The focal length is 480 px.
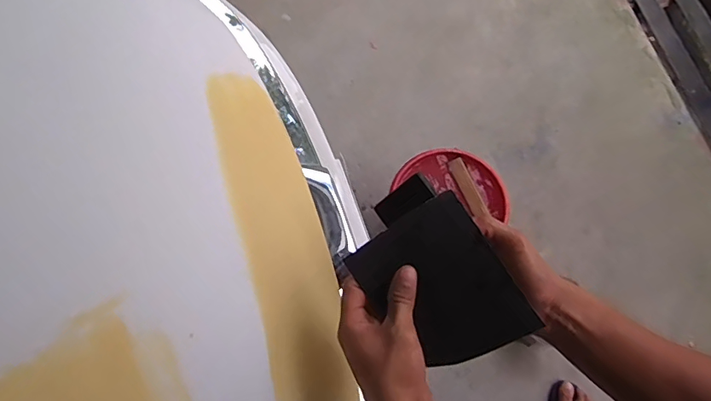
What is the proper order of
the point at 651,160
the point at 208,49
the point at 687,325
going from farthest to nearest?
1. the point at 651,160
2. the point at 687,325
3. the point at 208,49

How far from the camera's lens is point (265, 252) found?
0.494m

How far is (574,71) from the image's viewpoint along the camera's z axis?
1534 millimetres

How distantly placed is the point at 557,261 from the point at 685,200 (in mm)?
417

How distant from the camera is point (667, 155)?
1.444m

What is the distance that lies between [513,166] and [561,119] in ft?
0.720

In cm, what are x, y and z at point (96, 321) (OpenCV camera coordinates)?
(-21.4, 10.0, 40.1)

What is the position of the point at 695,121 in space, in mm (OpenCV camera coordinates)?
(1059, -246, 1510)

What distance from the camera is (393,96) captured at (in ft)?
4.908

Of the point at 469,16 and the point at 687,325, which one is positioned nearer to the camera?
the point at 687,325

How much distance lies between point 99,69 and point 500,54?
125.8cm

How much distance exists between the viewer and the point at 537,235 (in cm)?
140.7

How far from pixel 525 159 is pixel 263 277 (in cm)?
115.5

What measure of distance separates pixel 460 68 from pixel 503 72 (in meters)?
0.136

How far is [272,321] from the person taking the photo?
18.31 inches

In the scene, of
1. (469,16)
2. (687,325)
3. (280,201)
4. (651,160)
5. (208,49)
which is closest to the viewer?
(280,201)

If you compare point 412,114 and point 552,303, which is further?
point 412,114

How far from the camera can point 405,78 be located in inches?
59.81

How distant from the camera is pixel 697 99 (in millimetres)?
1522

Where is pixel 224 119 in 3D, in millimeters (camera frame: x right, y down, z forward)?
(-147, -92, 545)

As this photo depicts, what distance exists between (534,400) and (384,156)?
73.8 cm

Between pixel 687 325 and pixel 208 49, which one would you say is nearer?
pixel 208 49

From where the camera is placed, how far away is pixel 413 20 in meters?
1.587
